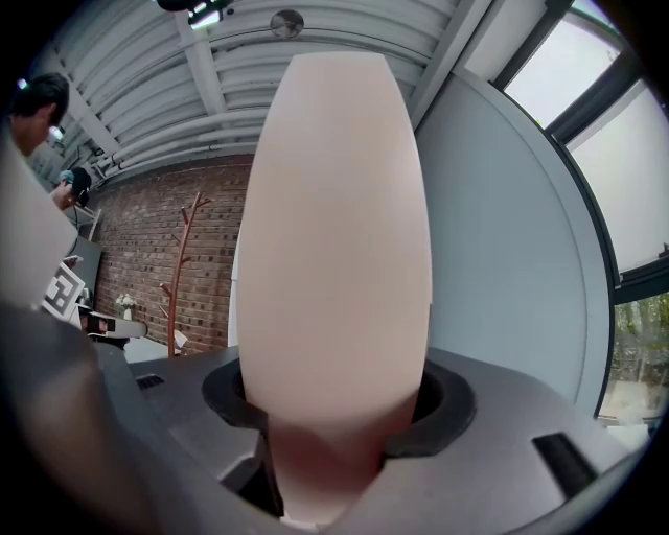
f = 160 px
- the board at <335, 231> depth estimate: 6.3 centimetres.
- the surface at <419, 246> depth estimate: 6.2 centimetres.
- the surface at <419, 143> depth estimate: 115.8 centimetres.
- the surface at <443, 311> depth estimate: 91.2 centimetres.
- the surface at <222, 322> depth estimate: 92.9 centimetres.
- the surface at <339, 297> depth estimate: 6.1 centimetres.
